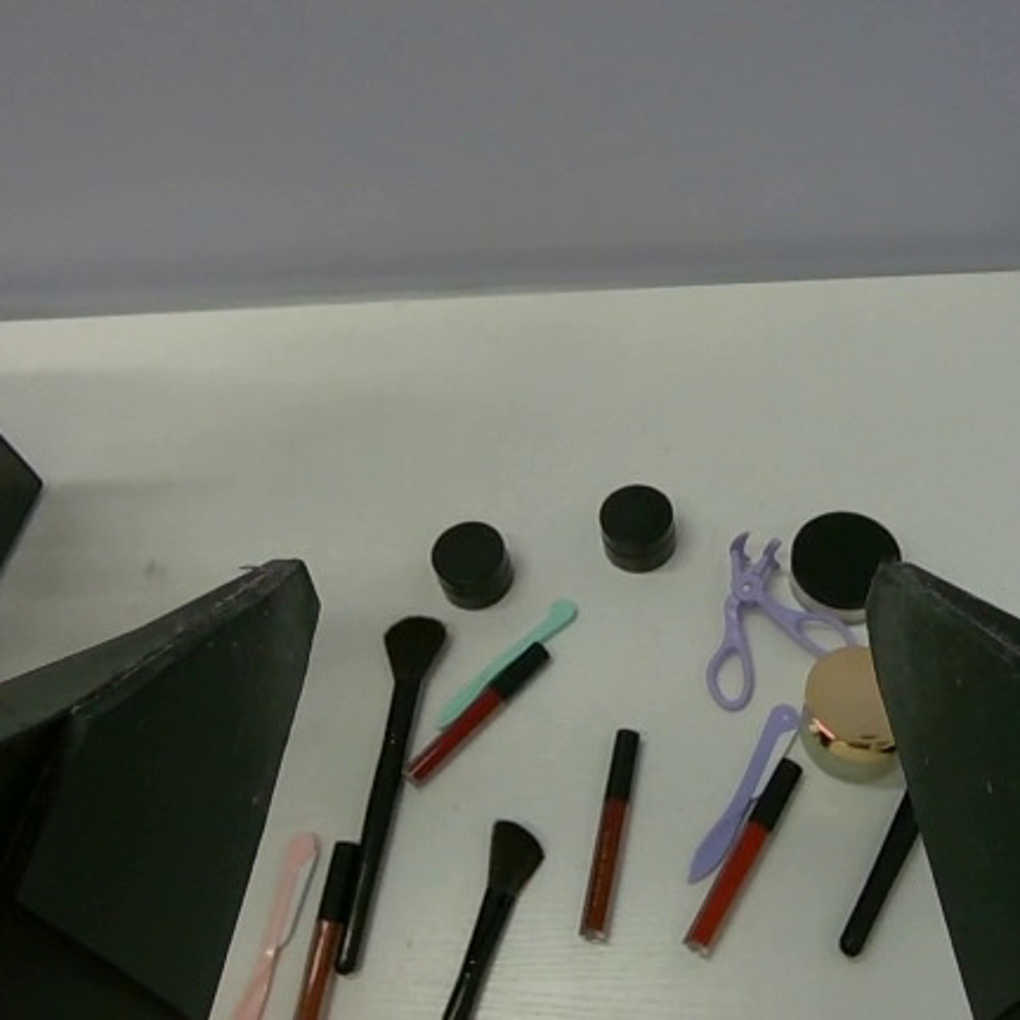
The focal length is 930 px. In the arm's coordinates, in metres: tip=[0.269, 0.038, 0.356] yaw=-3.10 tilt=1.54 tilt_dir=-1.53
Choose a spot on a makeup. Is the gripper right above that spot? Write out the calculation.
Makeup: pixel (626, 747)
Spot straight below the gripper: (678, 987)
Gap right in the image ≈ -0.020 m
Gap up in the image ≈ 0.113 m
Image right, in the arm's axes = (cos(yaw), sin(yaw)) = (cos(-3.10), sin(-3.10)) = (-0.999, -0.042)
Image up, in the arm's axes = (-sin(yaw), cos(yaw)) = (0.042, -0.999)
Move = gap right × image right + gap up × image up = -0.020 × (-0.999, -0.042) + 0.113 × (0.042, -0.999) = (0.025, -0.112) m
Target = tip + move = (0.269, 0.038) + (0.025, -0.112) = (0.294, -0.074) m
Distance to move = √(0.025² + (-0.112)²) = 0.115 m
Lined up (within 0.02 m)? 0.115 ≥ 0.02, so no
